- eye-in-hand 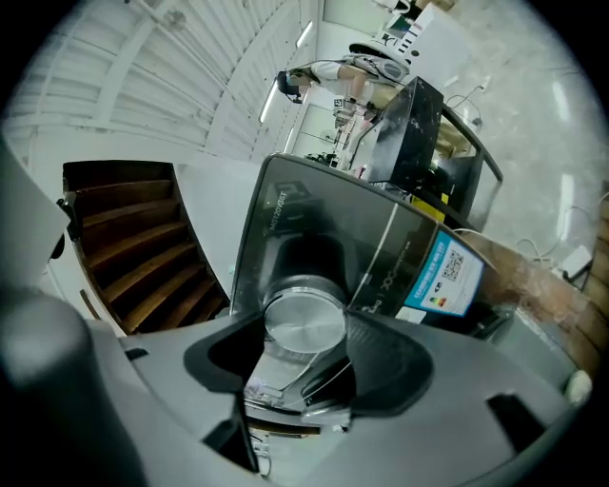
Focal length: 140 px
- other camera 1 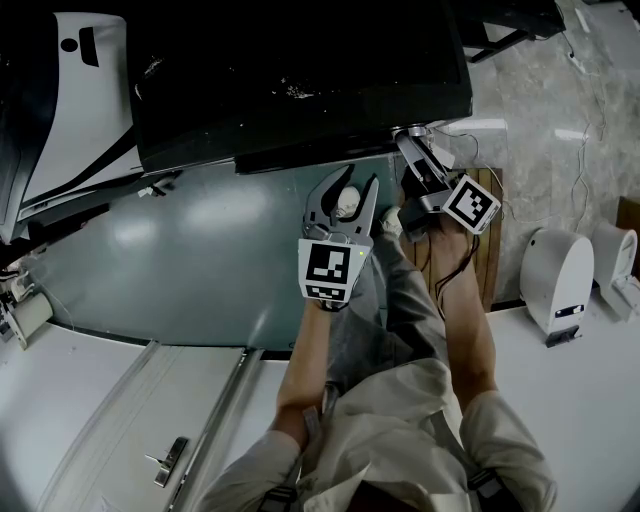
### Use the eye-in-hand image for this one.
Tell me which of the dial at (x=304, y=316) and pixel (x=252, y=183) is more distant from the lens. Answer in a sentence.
Pixel (x=252, y=183) is further away.

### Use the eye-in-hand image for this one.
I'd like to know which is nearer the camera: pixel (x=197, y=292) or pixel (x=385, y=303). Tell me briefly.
Should be pixel (x=385, y=303).

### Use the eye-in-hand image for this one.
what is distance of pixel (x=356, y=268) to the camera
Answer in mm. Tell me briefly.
97 mm, roughly.

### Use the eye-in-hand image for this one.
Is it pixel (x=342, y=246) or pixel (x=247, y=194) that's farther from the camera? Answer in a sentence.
Pixel (x=247, y=194) sits farther back.

